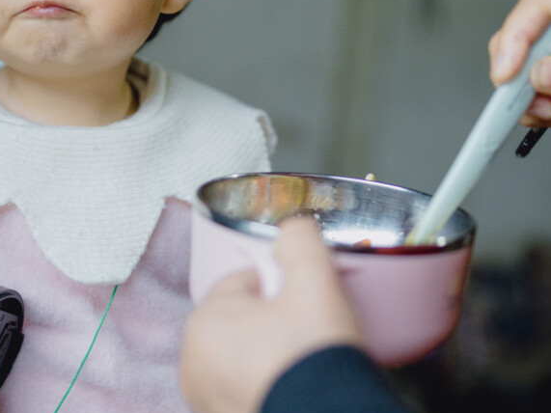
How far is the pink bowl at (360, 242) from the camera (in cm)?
54.0
